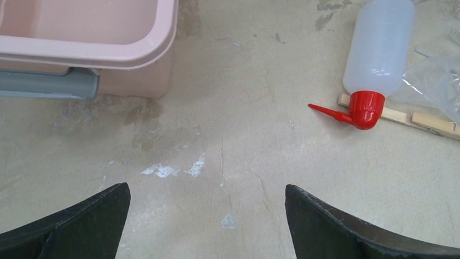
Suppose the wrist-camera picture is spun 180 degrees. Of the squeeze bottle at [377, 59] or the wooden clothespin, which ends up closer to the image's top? the wooden clothespin
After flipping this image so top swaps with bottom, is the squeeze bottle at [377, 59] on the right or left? right
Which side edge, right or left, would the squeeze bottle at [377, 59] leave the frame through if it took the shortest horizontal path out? right
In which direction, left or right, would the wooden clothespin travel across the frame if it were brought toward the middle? left
